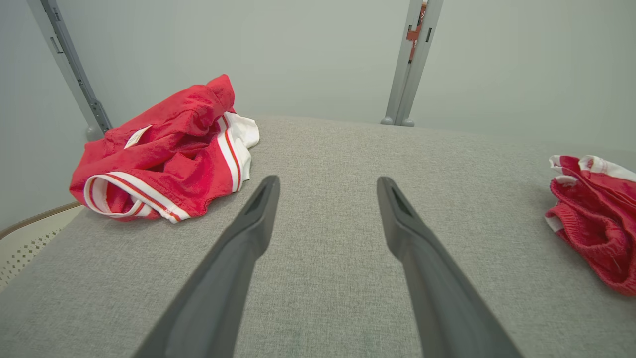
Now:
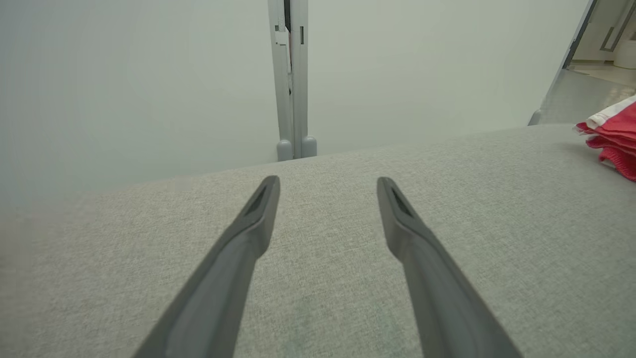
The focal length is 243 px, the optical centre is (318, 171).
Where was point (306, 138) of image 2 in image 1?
[406, 120]
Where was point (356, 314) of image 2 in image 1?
[441, 192]
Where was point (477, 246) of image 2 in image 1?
[524, 190]
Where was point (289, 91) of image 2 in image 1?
[404, 77]
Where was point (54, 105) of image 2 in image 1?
[245, 60]
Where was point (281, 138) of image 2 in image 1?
[386, 115]
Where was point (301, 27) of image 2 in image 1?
[430, 28]
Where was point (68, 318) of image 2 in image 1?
[302, 159]
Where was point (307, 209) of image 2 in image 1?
[417, 149]
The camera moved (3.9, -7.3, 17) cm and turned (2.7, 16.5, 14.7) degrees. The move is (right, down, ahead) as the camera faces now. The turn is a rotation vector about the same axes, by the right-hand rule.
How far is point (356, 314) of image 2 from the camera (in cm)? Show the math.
Match in image 1: (441, 192)
Lens distortion: small
With the camera's turn undone = (441, 192) rotated by (-2.7, -16.5, -14.7) degrees = (366, 180)
Parallax in y = 180 − 314 = -134 px
Pixels from centre = 180 − 171 = 9 px
Depth = (focal length × move down − pixels from centre × move ahead) / parallax = (243 × (-7.3) − 9 × 17) / (-134) = (-1773.9 − 153) / (-134) = -1926.9 / (-134) = 14.4 cm
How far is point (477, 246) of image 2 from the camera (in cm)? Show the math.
Match in image 1: (524, 190)
Lens distortion: small
With the camera's turn undone = (524, 190) rotated by (-2.7, -16.5, -14.7) degrees = (425, 161)
Parallax in y = 161 − 246 = -85 px
Pixels from centre = 161 − 171 = -10 px
Depth = (focal length × move down − pixels from centre × move ahead) / parallax = (243 × (-7.3) − (-10) × 17) / (-85) = (-1773.9 − (-170)) / (-85) = -1603.9 / (-85) = 18.9 cm
